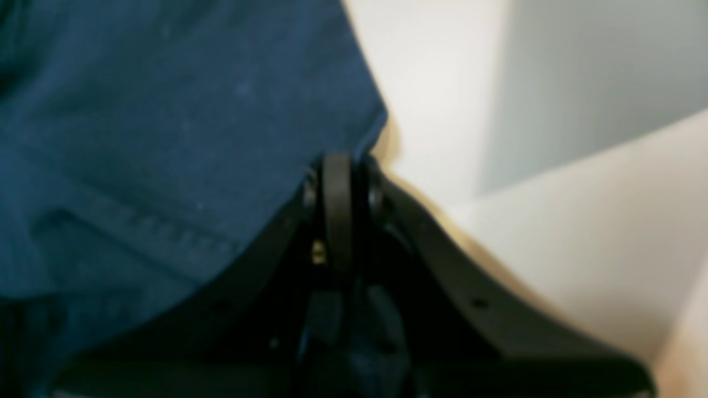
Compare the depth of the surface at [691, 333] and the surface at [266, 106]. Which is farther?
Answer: the surface at [691, 333]
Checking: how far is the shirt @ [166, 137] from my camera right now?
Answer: approx. 115 millimeters
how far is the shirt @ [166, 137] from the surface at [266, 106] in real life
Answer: approx. 40 millimeters
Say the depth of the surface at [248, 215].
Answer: approx. 115 millimeters
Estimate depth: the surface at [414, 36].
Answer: approx. 124 millimeters
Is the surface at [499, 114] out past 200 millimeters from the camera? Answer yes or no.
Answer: no
